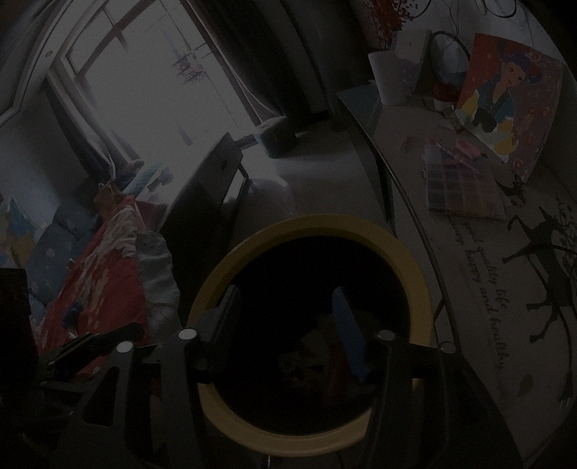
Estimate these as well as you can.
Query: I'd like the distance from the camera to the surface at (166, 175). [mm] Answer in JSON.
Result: {"value_mm": 1148}
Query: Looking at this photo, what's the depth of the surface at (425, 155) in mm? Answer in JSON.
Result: {"value_mm": 367}
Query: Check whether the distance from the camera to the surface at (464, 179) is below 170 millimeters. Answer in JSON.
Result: {"value": false}
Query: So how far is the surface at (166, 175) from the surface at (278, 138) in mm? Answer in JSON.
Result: {"value_mm": 873}
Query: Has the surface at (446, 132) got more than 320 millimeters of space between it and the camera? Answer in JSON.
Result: {"value": true}
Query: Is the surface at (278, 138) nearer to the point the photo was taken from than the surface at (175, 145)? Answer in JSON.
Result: {"value": true}
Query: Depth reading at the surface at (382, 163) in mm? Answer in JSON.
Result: {"value_mm": 500}
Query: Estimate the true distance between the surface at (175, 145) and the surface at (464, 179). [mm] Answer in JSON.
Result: {"value_mm": 2686}
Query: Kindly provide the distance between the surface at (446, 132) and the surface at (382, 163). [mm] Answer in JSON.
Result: {"value_mm": 201}
